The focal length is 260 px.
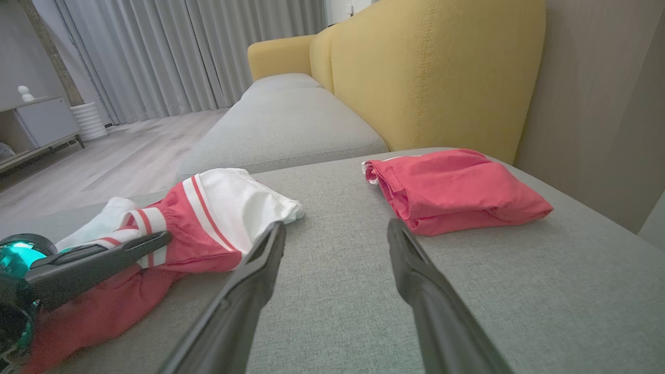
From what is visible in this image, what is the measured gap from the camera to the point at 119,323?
0.194 meters

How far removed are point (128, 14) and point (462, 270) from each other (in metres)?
4.095

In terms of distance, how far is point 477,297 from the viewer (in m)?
0.199

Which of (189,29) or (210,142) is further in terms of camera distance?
(189,29)

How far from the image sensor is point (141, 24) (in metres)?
2.773

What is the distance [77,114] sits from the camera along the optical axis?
95.45 inches

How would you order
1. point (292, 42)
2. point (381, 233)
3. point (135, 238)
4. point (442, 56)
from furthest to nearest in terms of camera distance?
point (292, 42), point (442, 56), point (381, 233), point (135, 238)

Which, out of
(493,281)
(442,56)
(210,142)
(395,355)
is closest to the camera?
(395,355)

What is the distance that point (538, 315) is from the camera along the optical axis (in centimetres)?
18.4

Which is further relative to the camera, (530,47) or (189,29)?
(189,29)

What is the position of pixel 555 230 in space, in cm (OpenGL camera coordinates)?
(22.9, -2.3, -25.7)

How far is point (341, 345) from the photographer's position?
178mm

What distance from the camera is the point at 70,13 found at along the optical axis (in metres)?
2.595

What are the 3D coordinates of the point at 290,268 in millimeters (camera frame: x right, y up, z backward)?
(-39, -56, -235)

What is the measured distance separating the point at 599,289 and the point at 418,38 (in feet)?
1.718

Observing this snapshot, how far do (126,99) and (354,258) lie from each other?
13.395 feet

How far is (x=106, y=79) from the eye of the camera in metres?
2.948

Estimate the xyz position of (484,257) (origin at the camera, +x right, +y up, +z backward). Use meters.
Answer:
(0.138, -0.046, -0.231)

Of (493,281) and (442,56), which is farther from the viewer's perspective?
(442,56)

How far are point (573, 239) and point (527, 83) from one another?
48.1 cm

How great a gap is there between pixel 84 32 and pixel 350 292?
4.271 meters

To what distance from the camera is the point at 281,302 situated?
207 mm

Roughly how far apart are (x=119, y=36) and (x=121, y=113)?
0.881 m
